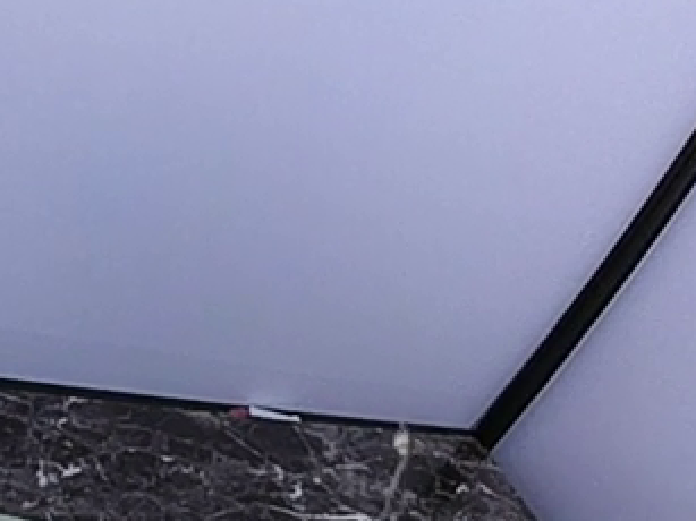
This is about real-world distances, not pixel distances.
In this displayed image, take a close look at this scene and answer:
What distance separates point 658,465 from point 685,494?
0.171 feet

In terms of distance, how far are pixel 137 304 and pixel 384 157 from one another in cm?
25.5

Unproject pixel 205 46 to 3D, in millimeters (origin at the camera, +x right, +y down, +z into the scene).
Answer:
(-101, -159, 553)

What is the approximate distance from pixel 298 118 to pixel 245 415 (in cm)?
30.1

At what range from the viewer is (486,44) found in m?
0.681

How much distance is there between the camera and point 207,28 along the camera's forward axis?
0.545 metres

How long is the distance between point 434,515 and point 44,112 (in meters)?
0.543

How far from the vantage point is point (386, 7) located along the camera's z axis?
60.8 centimetres

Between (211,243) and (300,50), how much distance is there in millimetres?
181

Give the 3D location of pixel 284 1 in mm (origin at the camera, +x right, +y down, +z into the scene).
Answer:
(-44, -195, 563)

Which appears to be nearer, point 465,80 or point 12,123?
point 12,123

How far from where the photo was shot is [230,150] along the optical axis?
2.018ft

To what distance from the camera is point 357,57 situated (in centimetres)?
62.3

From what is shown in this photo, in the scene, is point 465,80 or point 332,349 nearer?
point 465,80

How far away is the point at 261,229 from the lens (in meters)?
0.677

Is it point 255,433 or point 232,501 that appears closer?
point 232,501

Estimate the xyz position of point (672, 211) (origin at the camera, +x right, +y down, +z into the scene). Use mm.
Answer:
(412, -70, 936)

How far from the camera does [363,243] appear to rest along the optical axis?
748 mm

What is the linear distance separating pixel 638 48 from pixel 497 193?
22.5 centimetres

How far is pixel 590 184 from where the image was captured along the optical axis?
874mm

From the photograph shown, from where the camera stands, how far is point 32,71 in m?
0.495

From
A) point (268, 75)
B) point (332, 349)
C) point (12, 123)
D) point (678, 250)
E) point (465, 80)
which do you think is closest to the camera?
point (12, 123)

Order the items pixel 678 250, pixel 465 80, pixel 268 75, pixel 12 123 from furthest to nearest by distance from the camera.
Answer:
1. pixel 678 250
2. pixel 465 80
3. pixel 268 75
4. pixel 12 123
